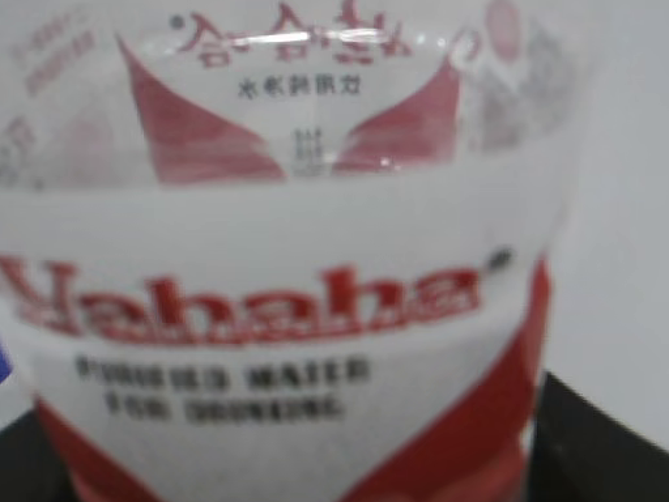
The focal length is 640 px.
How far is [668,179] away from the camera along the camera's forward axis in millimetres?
287

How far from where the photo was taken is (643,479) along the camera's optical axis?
0.07 m

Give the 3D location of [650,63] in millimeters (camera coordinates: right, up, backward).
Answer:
(135, 80, -277)

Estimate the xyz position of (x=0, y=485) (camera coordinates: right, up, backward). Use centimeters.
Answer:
(-3.5, -2.5, -6.8)

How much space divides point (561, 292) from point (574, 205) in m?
0.05

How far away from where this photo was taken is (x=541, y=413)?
0.08m

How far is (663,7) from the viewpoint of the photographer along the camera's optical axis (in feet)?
0.87

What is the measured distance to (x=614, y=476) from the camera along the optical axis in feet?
0.23

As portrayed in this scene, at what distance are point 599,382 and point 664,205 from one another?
105mm

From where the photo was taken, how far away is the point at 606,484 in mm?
68

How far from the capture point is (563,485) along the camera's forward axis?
0.07 meters

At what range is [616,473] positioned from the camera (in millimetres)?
71

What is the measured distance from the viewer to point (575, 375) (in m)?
0.36

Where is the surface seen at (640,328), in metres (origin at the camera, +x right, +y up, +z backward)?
(0.148, -0.037, -0.320)
